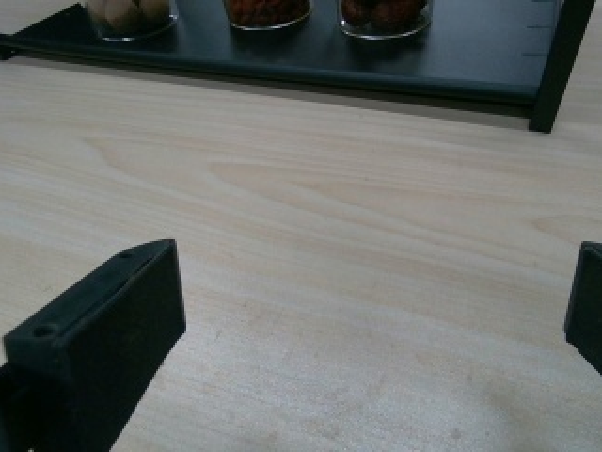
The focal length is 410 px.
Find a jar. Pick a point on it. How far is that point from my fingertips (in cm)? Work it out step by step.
Where the fingertips would meet: pixel (366, 249), depth ~ 11.2 cm
Jar: pixel (371, 19), depth ~ 25.5 cm
Ahead = object depth - fingertip depth = 25.5 - 11.2 = 14.3 cm
Right of the fingertips ~ 1.4 cm
Down from the fingertips ~ -13.5 cm
Distance = sqrt(ahead**2 + right**2 + down**2) = sqrt(14.3**2 + 1.4**2 + (-13.5)**2) = 19.7 cm
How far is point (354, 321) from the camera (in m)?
0.136
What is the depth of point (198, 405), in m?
0.121
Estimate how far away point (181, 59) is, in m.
0.257
